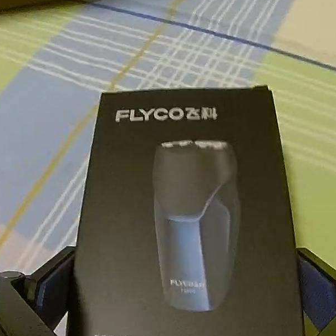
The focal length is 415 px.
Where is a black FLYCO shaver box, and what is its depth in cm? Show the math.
Position in the image: (188, 215)
Endpoints: (79, 225), (292, 229)
Size in pixels = √((292 − 79)² + (229 − 225)²) = 213 px
Real size ≈ 6.8 cm
Depth = focal length × real size / size in pixels = 415 × 6.8 / 213 = 13.2 cm
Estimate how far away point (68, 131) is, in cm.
22.8
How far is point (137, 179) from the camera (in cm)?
13.8
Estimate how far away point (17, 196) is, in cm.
20.5
